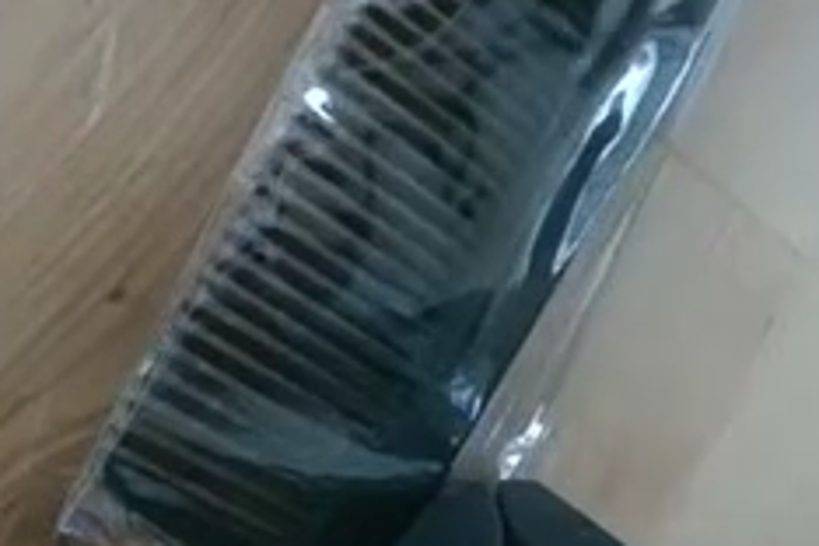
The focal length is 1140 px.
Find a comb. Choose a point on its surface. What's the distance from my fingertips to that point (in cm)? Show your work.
Where the fingertips would meet: pixel (508, 535), depth ≈ 11.0 cm
Comb: pixel (491, 68), depth ≈ 9.8 cm
Forward = object depth - fingertip depth = 9.8 - 11.0 = -1.2 cm
Right of the fingertips ≈ -0.2 cm
Down from the fingertips ≈ -4.2 cm
Distance = √(forward² + right² + down²) = √((-1.2)² + (-0.2)² + (-4.2)²) = 4.4 cm
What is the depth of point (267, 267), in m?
0.094
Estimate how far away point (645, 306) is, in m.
0.104
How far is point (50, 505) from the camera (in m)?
0.091
